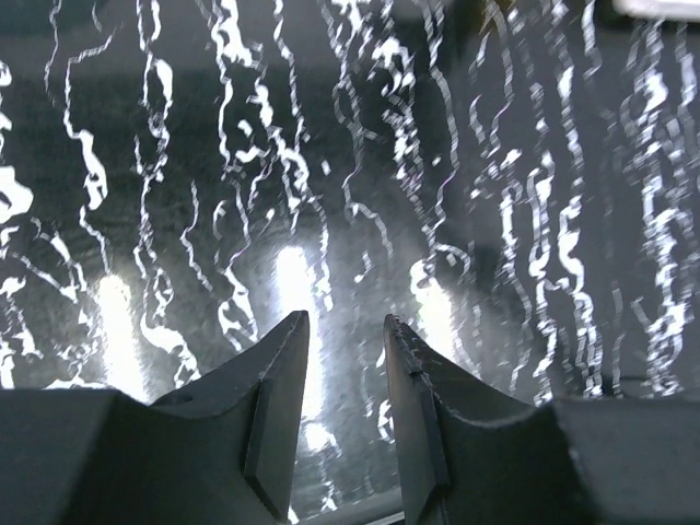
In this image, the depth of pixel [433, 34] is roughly 37 cm.
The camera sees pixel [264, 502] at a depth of 7 cm.
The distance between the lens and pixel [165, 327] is 31 cm.
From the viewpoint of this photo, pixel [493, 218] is 40 cm away.
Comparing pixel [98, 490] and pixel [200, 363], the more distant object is pixel [200, 363].
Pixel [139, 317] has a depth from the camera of 31 cm.
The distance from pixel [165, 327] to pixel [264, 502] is 27 cm.
